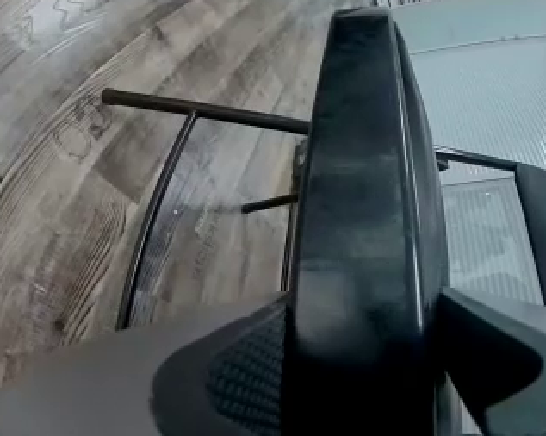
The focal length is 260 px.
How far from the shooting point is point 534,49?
2.495 ft

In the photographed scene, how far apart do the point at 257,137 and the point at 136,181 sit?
1.319 ft

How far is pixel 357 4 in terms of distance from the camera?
6.083 feet

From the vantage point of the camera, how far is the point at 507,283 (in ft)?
1.887

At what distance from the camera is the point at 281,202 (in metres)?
0.719

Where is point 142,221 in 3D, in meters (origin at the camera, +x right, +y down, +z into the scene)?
(-0.237, 0.011, 0.494)

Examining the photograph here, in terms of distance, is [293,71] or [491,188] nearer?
[491,188]

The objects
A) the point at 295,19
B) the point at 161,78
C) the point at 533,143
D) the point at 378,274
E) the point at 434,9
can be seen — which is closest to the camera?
the point at 378,274

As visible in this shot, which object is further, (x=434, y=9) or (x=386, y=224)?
(x=434, y=9)

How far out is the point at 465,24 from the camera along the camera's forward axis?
1178 millimetres

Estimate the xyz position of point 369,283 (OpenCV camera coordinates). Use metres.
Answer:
(0.035, 0.026, 0.095)

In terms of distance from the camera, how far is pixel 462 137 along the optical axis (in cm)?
85.0

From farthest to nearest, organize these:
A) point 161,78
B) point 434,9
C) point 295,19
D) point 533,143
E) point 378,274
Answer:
point 434,9 > point 295,19 > point 533,143 > point 161,78 > point 378,274

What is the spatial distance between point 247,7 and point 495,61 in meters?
1.350

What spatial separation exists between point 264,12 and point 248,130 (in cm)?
45.9

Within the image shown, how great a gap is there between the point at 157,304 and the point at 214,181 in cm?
29.1

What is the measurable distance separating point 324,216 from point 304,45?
119.8cm

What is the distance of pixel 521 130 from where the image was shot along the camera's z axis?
0.686m

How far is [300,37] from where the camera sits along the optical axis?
0.999 m

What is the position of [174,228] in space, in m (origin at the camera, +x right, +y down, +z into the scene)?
(-0.197, 0.023, 0.555)

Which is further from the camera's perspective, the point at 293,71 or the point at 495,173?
the point at 293,71

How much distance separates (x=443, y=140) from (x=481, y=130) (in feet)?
0.595

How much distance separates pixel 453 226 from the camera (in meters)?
0.746
